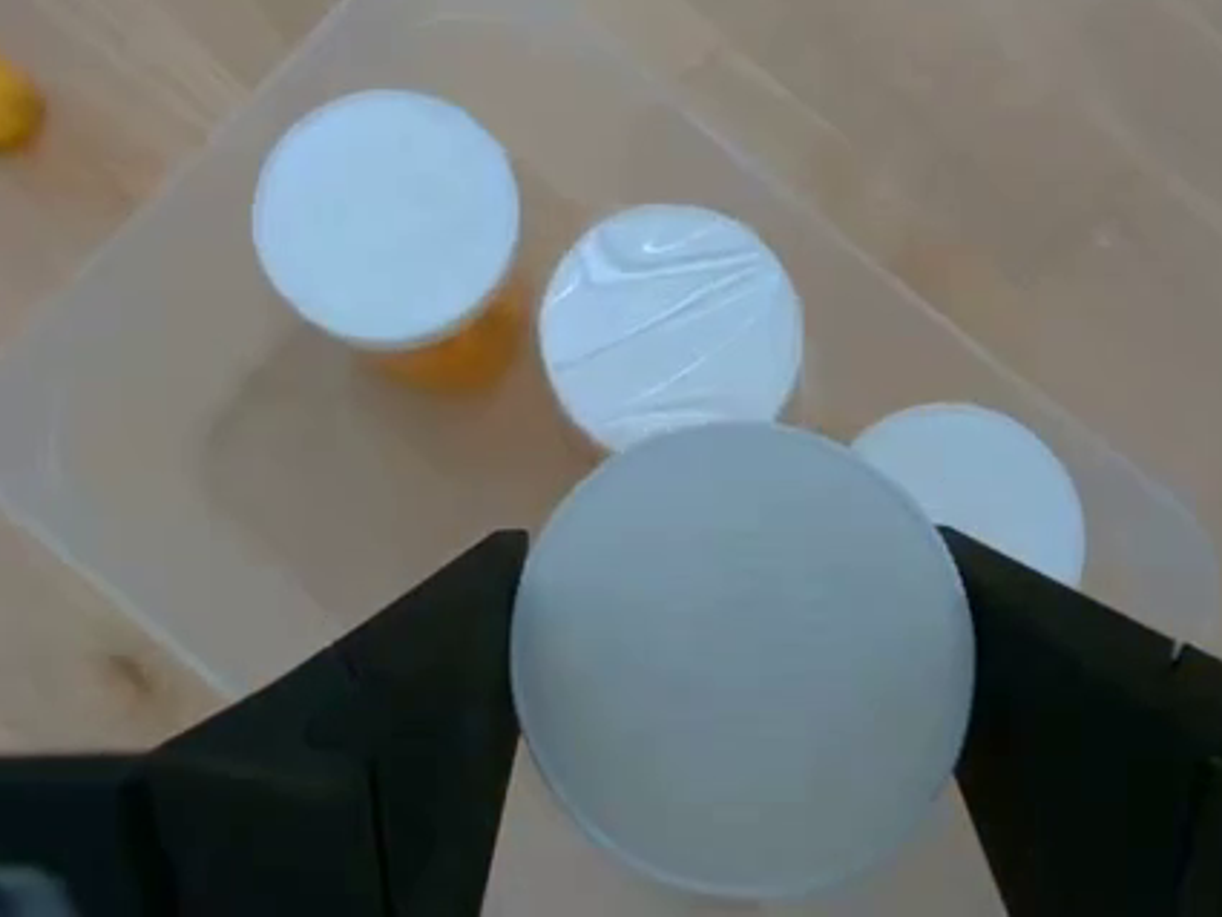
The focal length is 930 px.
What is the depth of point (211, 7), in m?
0.228
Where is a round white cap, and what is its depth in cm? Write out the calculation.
Pixel: (746, 619)
Opposite edges: (513, 661), (973, 661)
Span in the image = 973 - 513 = 460 px
Real span: about 4.3 cm
Distance = focal length * real span / span in the image = 930 * 4.3 / 460 = 8.7 cm
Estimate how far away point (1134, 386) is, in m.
0.220
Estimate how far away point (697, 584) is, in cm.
8.8
